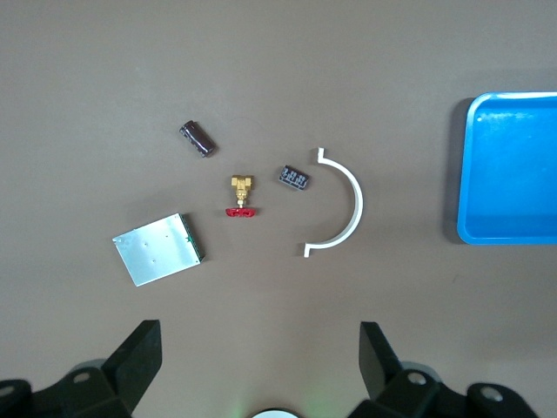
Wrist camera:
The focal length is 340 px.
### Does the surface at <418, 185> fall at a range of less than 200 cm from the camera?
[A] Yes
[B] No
[A] Yes

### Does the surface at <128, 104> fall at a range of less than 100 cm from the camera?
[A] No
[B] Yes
[B] Yes

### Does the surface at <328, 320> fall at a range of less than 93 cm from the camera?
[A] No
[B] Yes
[B] Yes

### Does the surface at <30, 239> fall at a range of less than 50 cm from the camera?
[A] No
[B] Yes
[A] No

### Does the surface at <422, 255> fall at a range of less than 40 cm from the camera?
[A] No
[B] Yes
[A] No

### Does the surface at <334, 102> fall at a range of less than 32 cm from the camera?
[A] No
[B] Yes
[A] No

